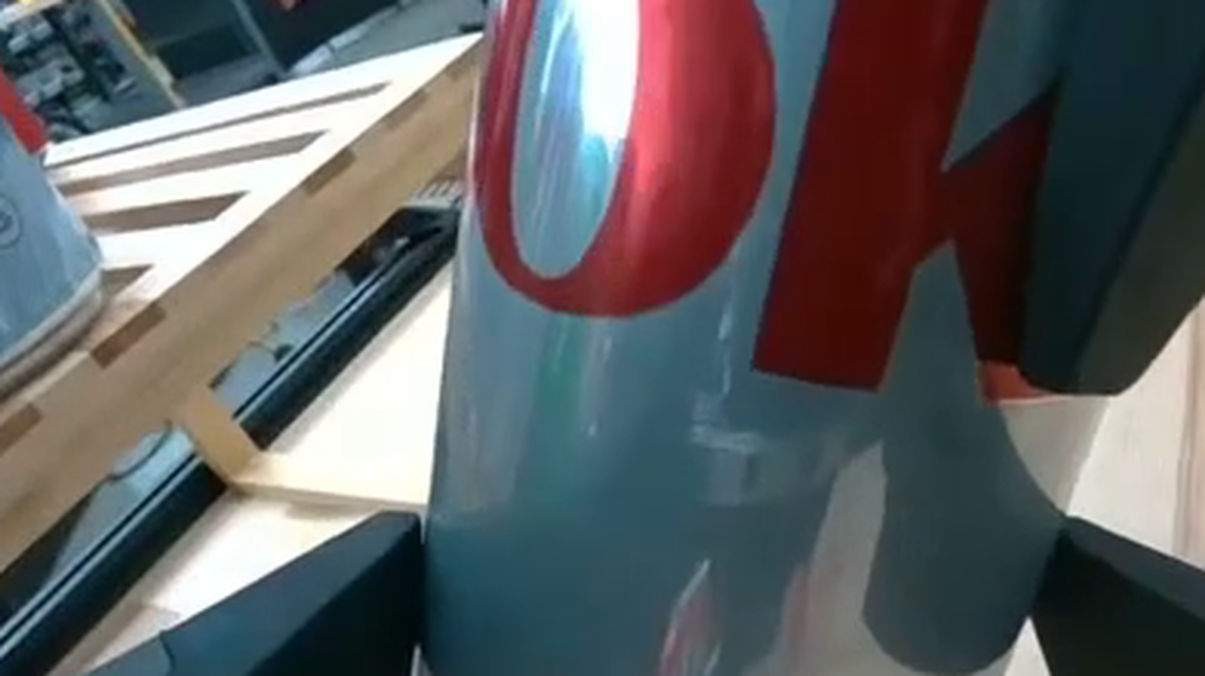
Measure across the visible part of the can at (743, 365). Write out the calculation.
True span ≈ 4.8 cm
Endpoints: (450, 346), (1017, 384)
Span in the image = √((1017 − 450)² + (384 − 346)²) = 568 px
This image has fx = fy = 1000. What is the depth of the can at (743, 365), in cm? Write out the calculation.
Distance = focal length × true span ÷ span in the image = 1000 × 4.8 ÷ 568 = 8.5 cm
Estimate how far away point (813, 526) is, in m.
0.078
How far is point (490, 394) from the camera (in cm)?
8.6
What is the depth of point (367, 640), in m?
0.087
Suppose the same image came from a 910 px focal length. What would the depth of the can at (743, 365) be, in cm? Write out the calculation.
Distance = focal length × true span ÷ span in the image = 910 × 4.8 ÷ 568 = 7.7 cm
